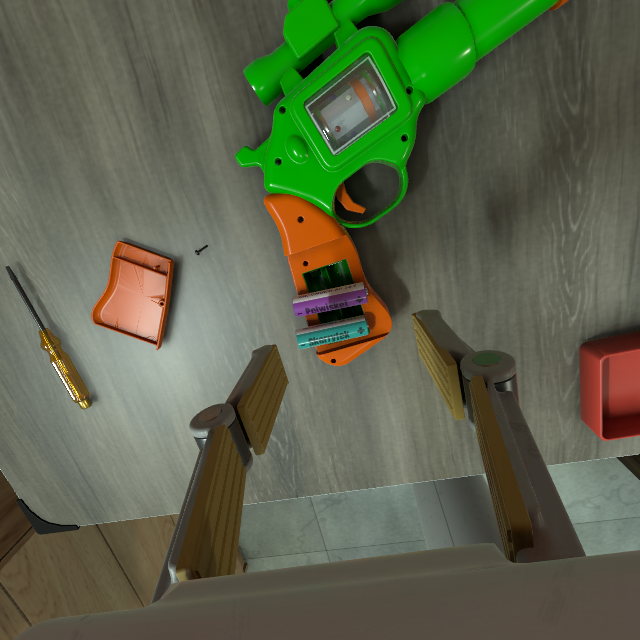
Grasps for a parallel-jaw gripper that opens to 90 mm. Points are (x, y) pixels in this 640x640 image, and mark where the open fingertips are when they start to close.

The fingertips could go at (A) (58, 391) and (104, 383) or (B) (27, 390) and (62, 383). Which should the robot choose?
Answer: A

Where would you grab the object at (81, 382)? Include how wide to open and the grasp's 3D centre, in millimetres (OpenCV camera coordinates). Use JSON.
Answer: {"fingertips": [[35, 344], [71, 334]], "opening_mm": 35, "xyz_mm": [-223, 16, 294]}

